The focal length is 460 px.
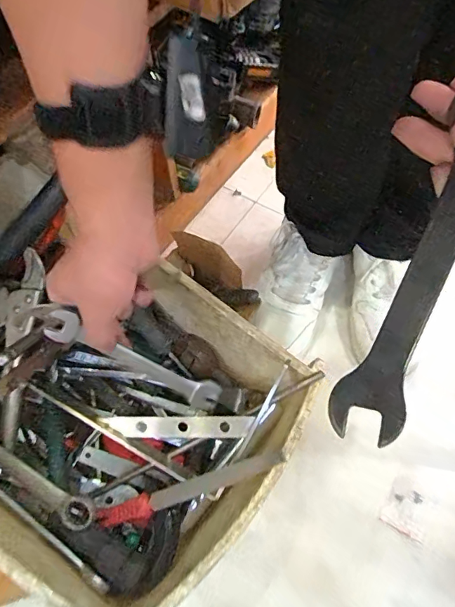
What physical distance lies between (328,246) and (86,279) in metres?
0.341

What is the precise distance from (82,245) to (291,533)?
0.436 meters

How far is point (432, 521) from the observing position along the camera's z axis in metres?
0.535

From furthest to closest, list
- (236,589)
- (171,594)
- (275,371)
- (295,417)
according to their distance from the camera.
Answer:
(236,589) > (275,371) > (295,417) > (171,594)

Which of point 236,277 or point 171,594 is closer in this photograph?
point 171,594

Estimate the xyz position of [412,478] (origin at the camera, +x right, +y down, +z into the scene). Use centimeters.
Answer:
(22.4, 21.1, 55.5)

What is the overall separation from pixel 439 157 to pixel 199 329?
1.073 ft

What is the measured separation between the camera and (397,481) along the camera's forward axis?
555 mm

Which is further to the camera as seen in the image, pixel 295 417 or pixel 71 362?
pixel 71 362

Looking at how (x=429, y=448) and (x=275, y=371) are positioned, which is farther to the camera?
(x=429, y=448)

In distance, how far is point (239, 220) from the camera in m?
0.775

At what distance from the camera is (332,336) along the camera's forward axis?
2.187ft

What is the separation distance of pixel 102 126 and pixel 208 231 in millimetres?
512

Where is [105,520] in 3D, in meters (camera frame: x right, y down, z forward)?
(-0.122, 0.217, 0.459)

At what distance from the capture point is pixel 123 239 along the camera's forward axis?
32.1cm

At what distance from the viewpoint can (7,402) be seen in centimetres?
46.8

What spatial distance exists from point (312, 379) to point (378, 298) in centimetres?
21.9

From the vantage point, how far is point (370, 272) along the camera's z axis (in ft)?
1.977

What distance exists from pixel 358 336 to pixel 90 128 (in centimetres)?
44.5

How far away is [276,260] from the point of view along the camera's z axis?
62.0 cm

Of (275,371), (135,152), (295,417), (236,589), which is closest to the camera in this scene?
(135,152)

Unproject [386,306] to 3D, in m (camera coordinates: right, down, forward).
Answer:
(0.207, 0.004, 0.596)

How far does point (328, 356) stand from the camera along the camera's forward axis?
65.6 cm
